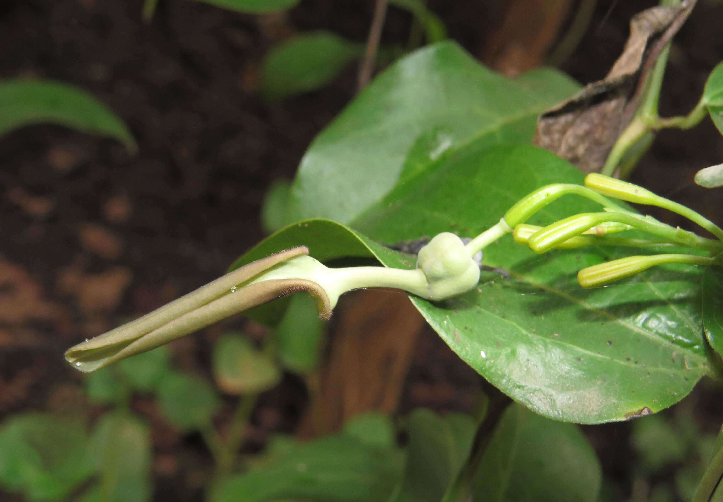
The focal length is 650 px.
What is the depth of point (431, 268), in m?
0.062
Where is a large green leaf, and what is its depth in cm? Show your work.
Position in the image: (538, 296)
Edge pixels: (296, 224), (693, 383)
Apparent span = √((693 − 296)² + (383 − 224)²) = 428 px
True span ≈ 4.5 cm
Depth = focal length × true span / apparent span = 650 × 4.5 / 428 = 6.8 cm
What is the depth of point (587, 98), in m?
0.086
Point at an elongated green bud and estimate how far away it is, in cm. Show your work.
Position in the image: (588, 239)
Edge pixels: (513, 234), (675, 245)
Apparent span = √((675 − 513)² + (245 − 234)²) = 162 px
True span ≈ 1.6 cm
Depth = focal length × true span / apparent span = 650 × 1.6 / 162 = 6.4 cm
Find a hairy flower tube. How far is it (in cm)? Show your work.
Position in the image: (279, 282)
Edge pixels: (65, 354), (470, 256)
Apparent span = √((470 − 65)² + (354 − 256)²) = 417 px
True span ≈ 4.0 cm
Depth = focal length × true span / apparent span = 650 × 4.0 / 417 = 6.2 cm
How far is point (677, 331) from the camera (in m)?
0.068
